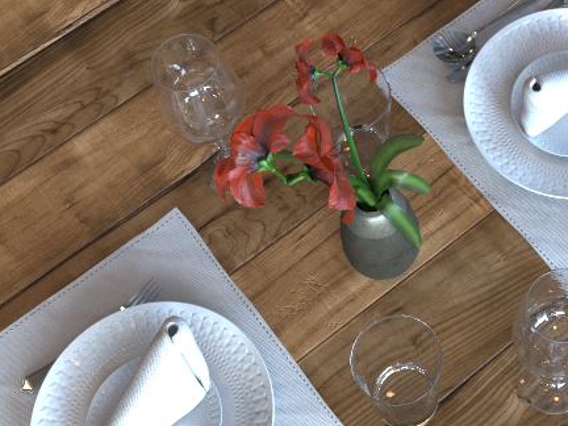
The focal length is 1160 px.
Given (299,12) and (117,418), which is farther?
(299,12)

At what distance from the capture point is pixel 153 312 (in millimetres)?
1193

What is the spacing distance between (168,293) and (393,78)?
1.09 ft

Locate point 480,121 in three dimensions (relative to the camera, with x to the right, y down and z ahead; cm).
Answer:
(21, -10, 122)

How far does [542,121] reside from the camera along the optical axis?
3.79 feet

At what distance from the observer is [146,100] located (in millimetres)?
1312

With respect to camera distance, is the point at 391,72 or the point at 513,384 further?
the point at 391,72

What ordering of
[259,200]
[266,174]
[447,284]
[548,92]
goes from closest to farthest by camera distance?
[259,200], [548,92], [447,284], [266,174]

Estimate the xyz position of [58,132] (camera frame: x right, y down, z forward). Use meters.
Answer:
(-0.24, -0.09, 1.31)

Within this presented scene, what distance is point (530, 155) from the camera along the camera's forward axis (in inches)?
47.4

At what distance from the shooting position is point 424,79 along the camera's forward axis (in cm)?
127

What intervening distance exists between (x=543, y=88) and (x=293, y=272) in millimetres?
316

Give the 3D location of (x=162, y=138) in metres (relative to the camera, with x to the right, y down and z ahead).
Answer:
(-0.13, -0.08, 1.29)

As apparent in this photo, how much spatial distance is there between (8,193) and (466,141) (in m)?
0.49

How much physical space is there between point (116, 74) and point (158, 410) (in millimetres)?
410

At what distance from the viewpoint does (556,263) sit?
3.79ft

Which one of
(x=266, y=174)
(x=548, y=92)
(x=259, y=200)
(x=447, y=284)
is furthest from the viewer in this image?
(x=266, y=174)

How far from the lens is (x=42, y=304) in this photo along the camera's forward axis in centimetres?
123

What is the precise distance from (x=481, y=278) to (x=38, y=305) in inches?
17.7

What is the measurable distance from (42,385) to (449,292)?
402 mm

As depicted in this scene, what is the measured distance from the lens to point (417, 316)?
3.81 feet

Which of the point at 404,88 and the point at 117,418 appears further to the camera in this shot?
the point at 404,88

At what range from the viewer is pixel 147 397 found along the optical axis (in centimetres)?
108
